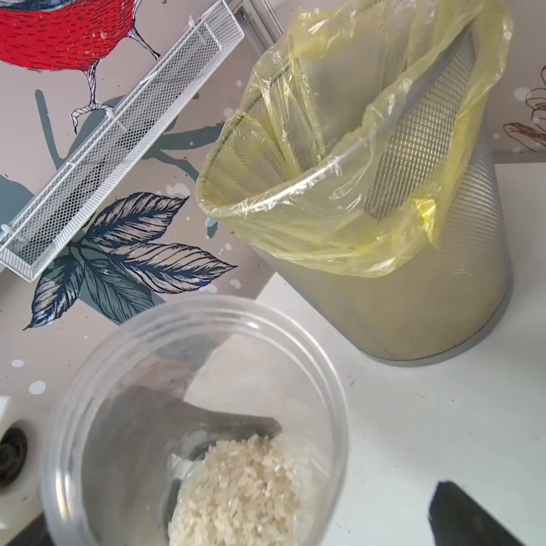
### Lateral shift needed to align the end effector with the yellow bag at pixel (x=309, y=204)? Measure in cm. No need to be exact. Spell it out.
right three centimetres

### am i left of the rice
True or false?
false

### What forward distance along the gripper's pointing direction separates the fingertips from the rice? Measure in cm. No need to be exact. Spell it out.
three centimetres

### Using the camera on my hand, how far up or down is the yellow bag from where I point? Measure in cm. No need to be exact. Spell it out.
up four centimetres

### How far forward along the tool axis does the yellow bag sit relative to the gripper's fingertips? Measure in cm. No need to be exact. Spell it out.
sixteen centimetres

